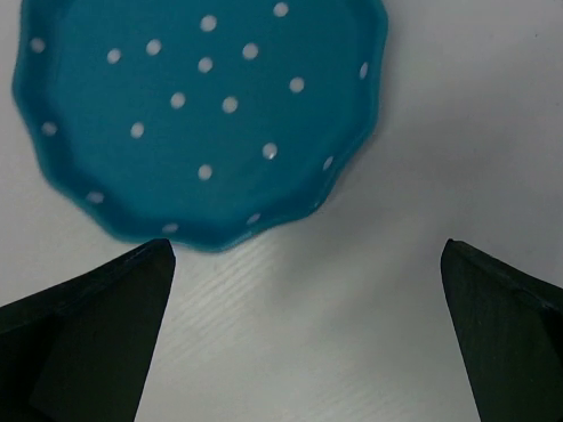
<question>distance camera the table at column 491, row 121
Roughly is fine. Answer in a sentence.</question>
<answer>It's 219 millimeters away.</answer>
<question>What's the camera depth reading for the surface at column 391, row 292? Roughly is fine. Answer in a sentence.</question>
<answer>The depth is 231 millimeters.</answer>
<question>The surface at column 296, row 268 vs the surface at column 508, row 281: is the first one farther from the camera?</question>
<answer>yep</answer>
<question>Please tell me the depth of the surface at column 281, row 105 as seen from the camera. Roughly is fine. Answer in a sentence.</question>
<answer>The depth is 231 millimeters.</answer>
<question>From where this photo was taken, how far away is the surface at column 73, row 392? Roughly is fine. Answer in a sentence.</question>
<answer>I'd say 93 millimeters.</answer>
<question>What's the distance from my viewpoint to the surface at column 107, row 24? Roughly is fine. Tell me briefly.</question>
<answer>About 246 millimeters from the camera.</answer>
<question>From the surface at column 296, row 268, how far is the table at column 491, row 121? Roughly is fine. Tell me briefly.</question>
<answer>Straight line: 125 millimeters.</answer>
